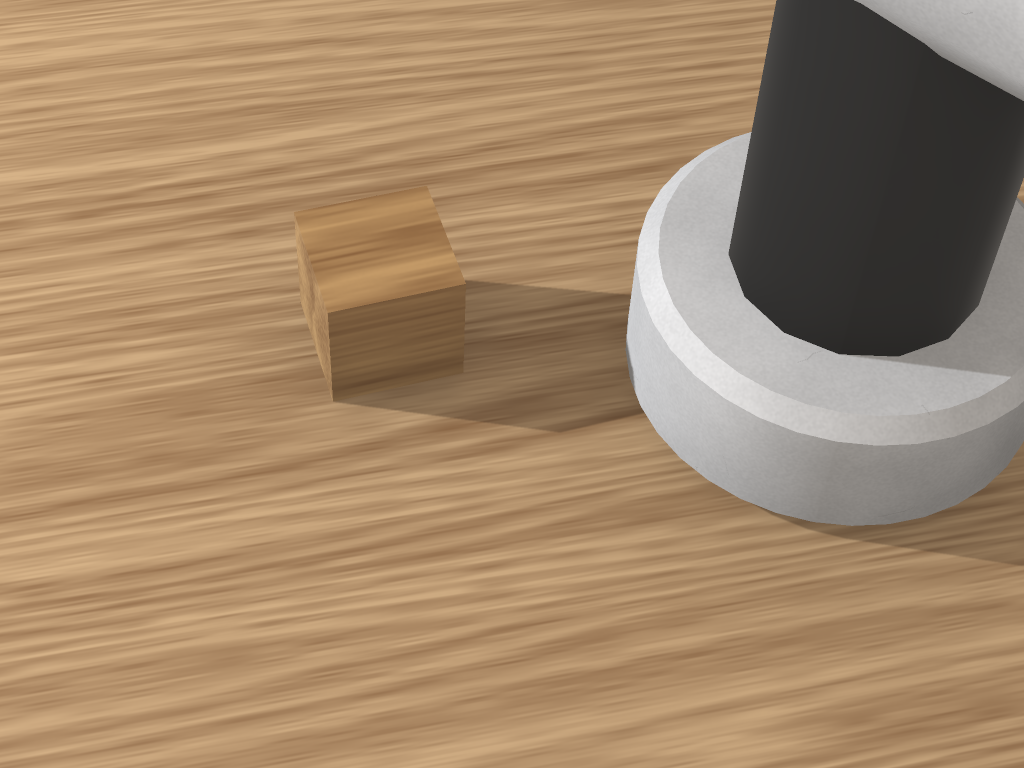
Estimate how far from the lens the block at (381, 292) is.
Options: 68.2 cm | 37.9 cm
37.9 cm
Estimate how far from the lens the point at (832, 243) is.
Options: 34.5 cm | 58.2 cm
34.5 cm
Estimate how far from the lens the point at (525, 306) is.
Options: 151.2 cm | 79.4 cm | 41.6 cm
41.6 cm
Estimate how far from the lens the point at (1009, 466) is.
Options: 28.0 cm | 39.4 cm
39.4 cm
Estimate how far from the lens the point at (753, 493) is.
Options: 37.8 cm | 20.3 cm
37.8 cm
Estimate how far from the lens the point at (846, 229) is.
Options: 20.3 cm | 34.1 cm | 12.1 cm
34.1 cm
